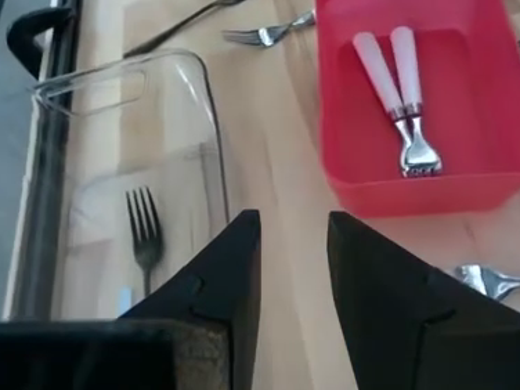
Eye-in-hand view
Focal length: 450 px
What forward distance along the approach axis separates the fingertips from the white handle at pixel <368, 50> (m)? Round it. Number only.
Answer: 0.28
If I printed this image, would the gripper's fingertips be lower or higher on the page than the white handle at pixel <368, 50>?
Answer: lower
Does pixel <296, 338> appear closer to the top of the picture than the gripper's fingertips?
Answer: no
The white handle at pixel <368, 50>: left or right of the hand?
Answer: right
